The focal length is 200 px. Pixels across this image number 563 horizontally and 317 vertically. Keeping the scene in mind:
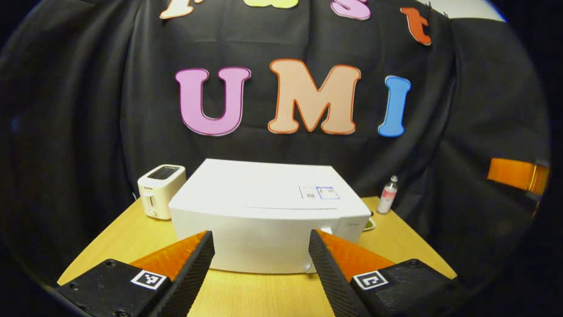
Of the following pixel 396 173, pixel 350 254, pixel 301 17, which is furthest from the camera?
pixel 396 173

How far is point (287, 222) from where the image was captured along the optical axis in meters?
0.329

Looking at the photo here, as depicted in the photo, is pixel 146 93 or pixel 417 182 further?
pixel 417 182

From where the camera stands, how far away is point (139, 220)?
516 mm

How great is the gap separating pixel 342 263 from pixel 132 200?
1.124 meters

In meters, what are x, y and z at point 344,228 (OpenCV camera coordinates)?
(0.126, 0.156, 0.347)

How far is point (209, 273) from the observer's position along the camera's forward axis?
0.387 m

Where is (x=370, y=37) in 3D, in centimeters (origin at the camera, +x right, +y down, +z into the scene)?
(41.4, -59.0, 63.0)

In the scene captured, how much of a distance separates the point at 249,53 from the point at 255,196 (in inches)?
23.61

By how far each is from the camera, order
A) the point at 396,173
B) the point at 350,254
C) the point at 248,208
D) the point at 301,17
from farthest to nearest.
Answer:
the point at 396,173
the point at 301,17
the point at 248,208
the point at 350,254

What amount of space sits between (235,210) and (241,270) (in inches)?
8.38

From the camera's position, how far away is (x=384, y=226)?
24.36 inches

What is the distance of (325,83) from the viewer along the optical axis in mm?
671

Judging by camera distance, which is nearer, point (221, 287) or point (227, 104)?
point (221, 287)

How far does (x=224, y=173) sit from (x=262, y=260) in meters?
0.258

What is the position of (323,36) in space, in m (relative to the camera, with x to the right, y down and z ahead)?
(0.186, -0.551, 0.623)

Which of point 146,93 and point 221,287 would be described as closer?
point 221,287

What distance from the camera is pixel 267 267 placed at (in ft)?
1.243

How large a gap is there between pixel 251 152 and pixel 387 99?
63.2 cm

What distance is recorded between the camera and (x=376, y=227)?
0.616 m

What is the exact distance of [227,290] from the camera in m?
0.346

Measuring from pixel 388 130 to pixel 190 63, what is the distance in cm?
89.0

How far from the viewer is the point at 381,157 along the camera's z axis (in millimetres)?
777
